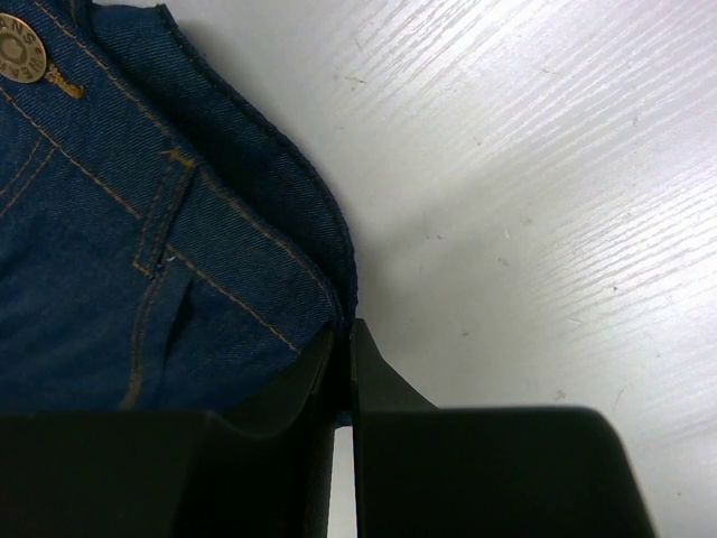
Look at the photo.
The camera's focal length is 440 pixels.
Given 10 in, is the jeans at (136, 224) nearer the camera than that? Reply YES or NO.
YES
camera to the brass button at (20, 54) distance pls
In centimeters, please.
15.6 cm
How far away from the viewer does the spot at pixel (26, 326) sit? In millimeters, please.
209 mm
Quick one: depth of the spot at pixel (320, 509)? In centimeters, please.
7.1 cm
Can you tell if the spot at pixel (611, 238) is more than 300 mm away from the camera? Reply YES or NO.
NO
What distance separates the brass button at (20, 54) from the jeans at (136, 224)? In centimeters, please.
7.0 cm
